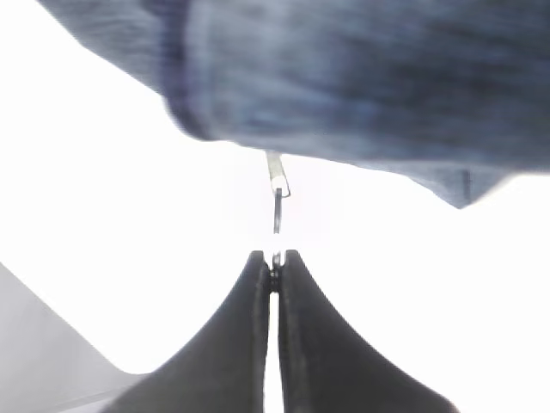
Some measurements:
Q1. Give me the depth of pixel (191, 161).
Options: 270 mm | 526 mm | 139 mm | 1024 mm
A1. 270 mm

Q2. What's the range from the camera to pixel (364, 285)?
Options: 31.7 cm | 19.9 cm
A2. 19.9 cm

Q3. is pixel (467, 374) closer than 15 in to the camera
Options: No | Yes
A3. Yes

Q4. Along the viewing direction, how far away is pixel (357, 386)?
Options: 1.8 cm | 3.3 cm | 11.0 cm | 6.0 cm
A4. 6.0 cm

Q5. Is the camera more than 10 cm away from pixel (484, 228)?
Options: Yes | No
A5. Yes

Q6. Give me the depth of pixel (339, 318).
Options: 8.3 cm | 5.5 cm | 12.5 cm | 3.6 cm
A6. 8.3 cm

